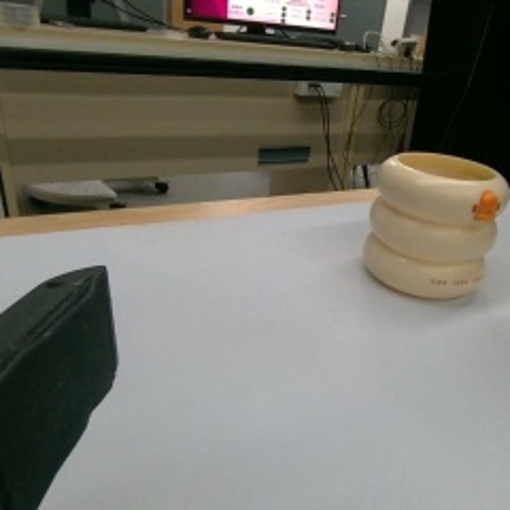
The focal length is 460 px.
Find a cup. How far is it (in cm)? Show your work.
Pixel: (438, 207)
Edge pixels: (372, 210), (493, 240)
Span in the image = sqrt((493 - 372)^2 + (240 - 210)^2) = 125 px
Physical span: about 9.6 cm
Depth = focal length * physical span / span in the image = 460 * 9.6 / 125 = 35.3 cm
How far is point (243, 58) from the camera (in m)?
1.424
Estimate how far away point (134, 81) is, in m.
1.347
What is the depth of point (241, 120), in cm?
155.1
